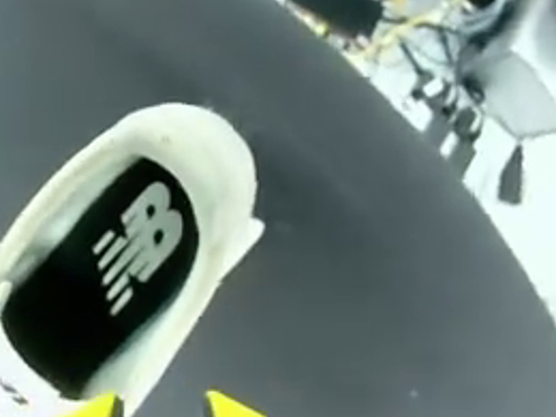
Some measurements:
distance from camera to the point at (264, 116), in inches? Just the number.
9.7

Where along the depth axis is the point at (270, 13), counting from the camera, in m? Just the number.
0.247

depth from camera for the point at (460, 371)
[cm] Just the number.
27.7

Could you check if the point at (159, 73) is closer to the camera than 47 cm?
yes

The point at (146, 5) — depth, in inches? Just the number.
9.2

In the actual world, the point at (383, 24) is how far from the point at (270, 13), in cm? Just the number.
78.7

